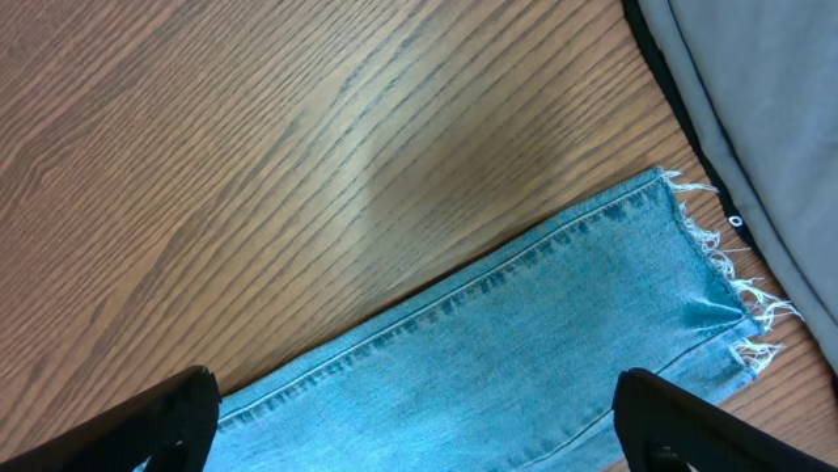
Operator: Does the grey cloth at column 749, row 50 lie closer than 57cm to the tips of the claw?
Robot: yes
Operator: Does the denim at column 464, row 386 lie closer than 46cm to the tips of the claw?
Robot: yes
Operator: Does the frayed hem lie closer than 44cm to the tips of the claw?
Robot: yes
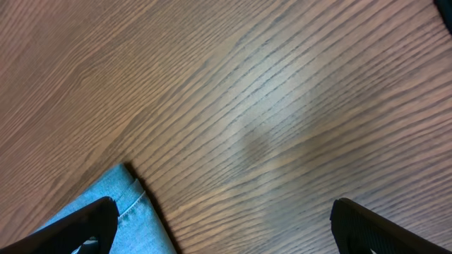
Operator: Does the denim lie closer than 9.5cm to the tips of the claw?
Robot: no
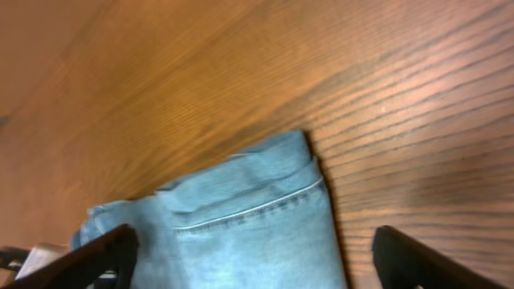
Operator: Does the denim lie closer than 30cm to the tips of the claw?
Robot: yes
